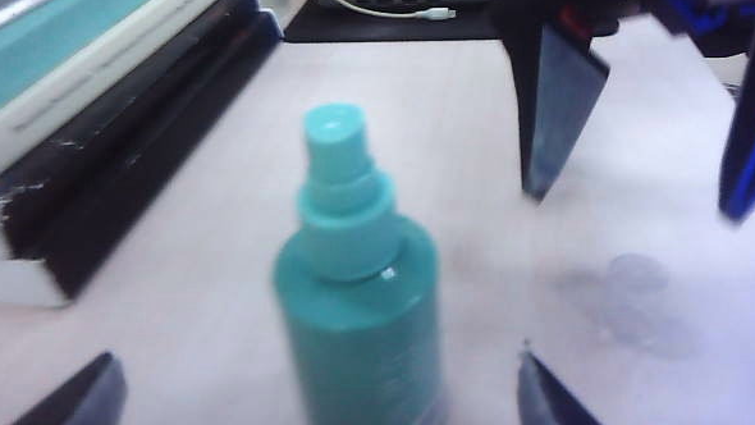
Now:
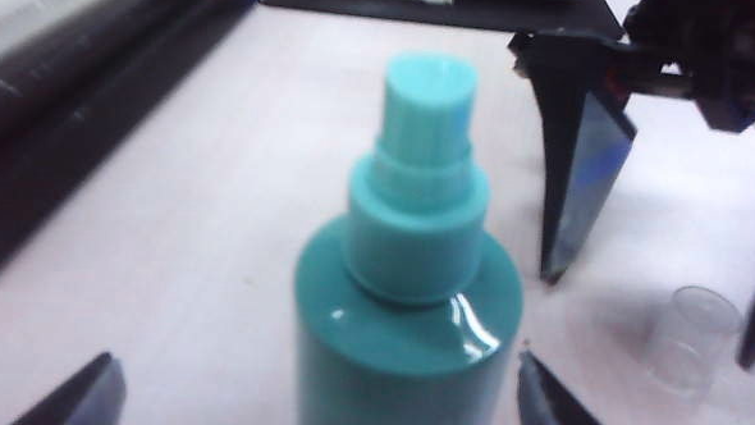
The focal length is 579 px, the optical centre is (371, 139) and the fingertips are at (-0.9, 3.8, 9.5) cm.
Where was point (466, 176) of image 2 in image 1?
[374, 181]
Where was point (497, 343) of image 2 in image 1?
[417, 298]
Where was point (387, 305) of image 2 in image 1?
[333, 283]
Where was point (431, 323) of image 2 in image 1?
[366, 291]
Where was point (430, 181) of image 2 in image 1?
[345, 192]
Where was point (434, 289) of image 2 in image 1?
[362, 268]
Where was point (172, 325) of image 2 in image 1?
[213, 325]
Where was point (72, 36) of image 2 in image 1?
[122, 97]
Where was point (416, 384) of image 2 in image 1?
[358, 336]
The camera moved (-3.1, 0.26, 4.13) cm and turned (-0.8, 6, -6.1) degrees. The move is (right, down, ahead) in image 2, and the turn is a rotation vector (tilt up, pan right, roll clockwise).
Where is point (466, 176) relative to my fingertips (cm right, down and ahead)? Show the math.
In image 1: (374, 181)
Lens distortion: small
Without the rotation = (374, 181) rotated by (0.8, -6, 6.1) degrees = (309, 170)
Shift in x = 309 - 466 = -157 px
Pixels from centre = 309 - 371 = -62 px
Depth = (focal length * move right - pixels from centre * move ahead) / shift = (579 * (-3.1) - (-62) * 4.13) / (-157) = (-1794.9 - (-256.06)) / (-157) = -1538.84 / (-157) = 9.8 cm
Right of the camera = (x - centre x) * depth / focal length = (466 - 371) * 9.8 / 579 = 1.6 cm
Down from the camera = (y - centre y) * depth / focal length = (176 - 139) * 9.8 / 579 = 0.6 cm
From the fingertips = (right, down, depth) - fingertips = (1.6, 0.6, 9.8) - (-0.9, 3.8, 9.5) = (2.5, -3.2, 0.3) cm
If I closed now, would that point be between the fingertips? no
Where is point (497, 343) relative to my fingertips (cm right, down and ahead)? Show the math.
In image 1: (417, 298)
Lens distortion: small
Without the rotation = (417, 298) rotated by (0.8, -6, 6.1) degrees = (340, 290)
Shift in x = 340 - 497 = -157 px
Pixels from centre = 340 - 371 = -31 px
Depth = (focal length * move right - pixels from centre * move ahead) / shift = (579 * (-3.1) - (-31) * 4.13) / (-157) = (-1794.9 - (-128.03)) / (-157) = -1666.87 / (-157) = 10.6 cm
Right of the camera = (x - centre x) * depth / focal length = (497 - 371) * 10.6 / 579 = 2.3 cm
Down from the camera = (y - centre y) * depth / focal length = (343 - 139) * 10.6 / 579 = 3.7 cm
From the fingertips = (right, down, depth) - fingertips = (2.3, 3.7, 10.6) - (-0.9, 3.8, 9.5) = (3.2, -0.1, 1.1) cm
If I closed now, would that point be between the fingertips? maybe
